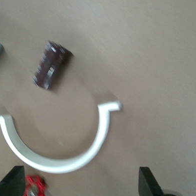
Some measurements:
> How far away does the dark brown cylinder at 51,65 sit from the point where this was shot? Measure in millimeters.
258 mm
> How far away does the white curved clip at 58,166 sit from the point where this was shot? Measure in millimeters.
292 mm
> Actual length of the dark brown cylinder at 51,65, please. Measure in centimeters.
6.2 cm
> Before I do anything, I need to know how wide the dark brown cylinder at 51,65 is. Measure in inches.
1.1 in
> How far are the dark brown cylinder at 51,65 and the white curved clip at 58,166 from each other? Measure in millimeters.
150 mm
